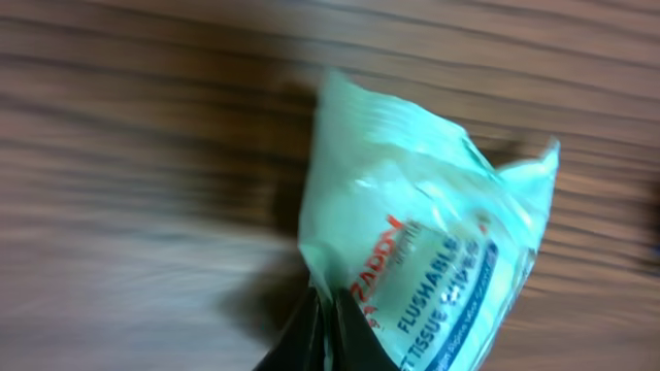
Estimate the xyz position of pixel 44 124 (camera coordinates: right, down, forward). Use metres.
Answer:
(-0.069, -0.015, 0.081)

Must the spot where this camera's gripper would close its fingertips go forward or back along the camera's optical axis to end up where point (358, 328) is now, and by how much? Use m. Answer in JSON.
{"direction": "back", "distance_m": 0.026}

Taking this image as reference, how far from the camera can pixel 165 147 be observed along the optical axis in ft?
0.29

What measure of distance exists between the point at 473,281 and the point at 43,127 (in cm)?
12.0

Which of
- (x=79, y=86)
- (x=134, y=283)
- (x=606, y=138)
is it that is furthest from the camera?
(x=606, y=138)

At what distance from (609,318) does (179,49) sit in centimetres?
21.8

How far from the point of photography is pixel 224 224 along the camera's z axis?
0.10 meters

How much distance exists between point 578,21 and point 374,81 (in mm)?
70

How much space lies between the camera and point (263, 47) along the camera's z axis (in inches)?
3.42

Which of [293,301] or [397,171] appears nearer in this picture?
[397,171]

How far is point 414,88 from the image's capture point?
0.10 meters

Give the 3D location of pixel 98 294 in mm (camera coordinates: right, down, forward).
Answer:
(-69, 33, 99)

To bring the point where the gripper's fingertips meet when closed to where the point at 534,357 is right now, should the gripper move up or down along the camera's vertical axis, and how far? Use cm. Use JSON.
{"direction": "down", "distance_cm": 4.9}

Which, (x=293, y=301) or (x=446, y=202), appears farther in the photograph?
(x=293, y=301)

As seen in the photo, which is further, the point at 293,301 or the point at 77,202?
the point at 293,301

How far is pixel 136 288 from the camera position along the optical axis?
3.99 inches

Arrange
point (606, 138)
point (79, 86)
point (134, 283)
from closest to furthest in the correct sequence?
1. point (79, 86)
2. point (134, 283)
3. point (606, 138)

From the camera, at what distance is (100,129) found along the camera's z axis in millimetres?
85

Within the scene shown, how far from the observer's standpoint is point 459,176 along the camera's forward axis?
0.10 meters

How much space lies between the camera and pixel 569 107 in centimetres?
11.5

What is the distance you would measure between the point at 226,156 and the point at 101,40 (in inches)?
1.55

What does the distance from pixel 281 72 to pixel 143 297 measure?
80mm

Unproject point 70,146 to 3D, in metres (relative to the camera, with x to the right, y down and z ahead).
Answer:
(-0.065, -0.009, 0.084)

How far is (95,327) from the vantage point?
0.10 metres

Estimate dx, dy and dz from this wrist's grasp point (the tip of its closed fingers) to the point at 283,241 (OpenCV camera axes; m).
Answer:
(-0.014, -0.016, 0.013)

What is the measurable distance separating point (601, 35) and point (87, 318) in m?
0.19

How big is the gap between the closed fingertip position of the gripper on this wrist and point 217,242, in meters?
0.04
